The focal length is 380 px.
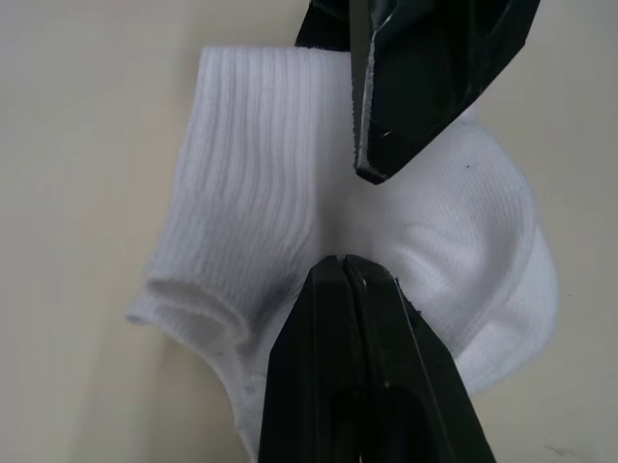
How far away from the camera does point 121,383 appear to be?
11.2 cm

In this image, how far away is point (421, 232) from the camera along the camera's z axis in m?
0.09

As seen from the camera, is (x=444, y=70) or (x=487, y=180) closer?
(x=444, y=70)

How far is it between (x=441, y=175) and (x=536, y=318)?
0.128ft

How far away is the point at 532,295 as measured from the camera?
0.276 feet

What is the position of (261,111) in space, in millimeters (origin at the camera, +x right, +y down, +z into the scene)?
(-12, -28, 92)

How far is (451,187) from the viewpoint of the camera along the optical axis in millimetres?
92

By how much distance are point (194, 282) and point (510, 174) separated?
0.07m

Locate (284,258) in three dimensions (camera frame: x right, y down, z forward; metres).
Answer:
(-0.006, 0.007, 0.089)

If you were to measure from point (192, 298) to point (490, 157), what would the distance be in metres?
0.07

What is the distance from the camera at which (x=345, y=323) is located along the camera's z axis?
65mm

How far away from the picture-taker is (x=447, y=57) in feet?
0.20

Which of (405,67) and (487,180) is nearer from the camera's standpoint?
(405,67)

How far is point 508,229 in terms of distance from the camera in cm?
8.3

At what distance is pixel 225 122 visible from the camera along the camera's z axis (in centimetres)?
8.7

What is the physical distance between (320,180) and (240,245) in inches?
1.05

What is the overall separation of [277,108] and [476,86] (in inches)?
1.87

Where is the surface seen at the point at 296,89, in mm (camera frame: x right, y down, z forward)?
(-3, -35, 95)

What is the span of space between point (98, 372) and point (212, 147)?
8.2cm

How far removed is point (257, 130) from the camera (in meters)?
0.09

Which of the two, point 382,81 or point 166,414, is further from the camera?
point 166,414
